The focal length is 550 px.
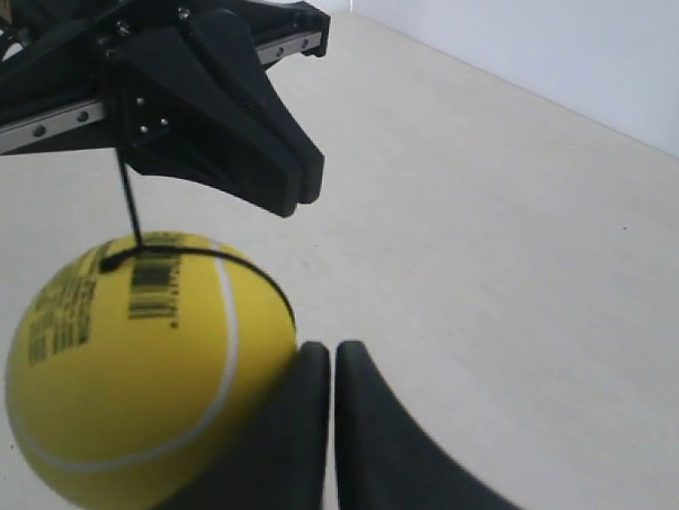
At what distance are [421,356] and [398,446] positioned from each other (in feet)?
0.871

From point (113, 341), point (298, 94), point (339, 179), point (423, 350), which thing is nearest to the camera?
point (113, 341)

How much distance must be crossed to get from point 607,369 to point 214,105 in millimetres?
282

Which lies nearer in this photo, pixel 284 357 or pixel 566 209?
pixel 284 357

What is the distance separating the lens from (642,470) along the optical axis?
28.1 centimetres

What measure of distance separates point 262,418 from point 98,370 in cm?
3.0

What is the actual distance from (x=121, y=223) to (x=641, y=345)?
15.06 inches

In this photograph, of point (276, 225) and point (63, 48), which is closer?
point (63, 48)

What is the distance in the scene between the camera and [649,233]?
44.5 cm

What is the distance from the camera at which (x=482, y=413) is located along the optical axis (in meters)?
0.306

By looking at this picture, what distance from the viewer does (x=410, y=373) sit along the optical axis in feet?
1.073

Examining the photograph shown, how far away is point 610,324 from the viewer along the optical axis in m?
0.362

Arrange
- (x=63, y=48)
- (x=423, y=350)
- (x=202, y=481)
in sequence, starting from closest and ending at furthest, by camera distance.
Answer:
(x=202, y=481)
(x=63, y=48)
(x=423, y=350)

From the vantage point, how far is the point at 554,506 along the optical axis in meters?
0.266

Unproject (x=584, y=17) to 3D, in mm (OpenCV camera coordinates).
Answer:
(259, -251, 581)

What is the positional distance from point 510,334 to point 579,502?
10.8 cm

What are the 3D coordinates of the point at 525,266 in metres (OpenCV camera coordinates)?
(0.136, 0.008, 0.408)

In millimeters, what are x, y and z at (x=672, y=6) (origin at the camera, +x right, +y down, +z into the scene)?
(304, -227, 501)

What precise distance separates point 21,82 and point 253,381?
11.7 centimetres

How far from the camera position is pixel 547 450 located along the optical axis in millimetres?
288

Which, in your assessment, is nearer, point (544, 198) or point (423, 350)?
point (423, 350)

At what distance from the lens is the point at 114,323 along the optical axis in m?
0.096

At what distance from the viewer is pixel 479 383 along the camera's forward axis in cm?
32.2
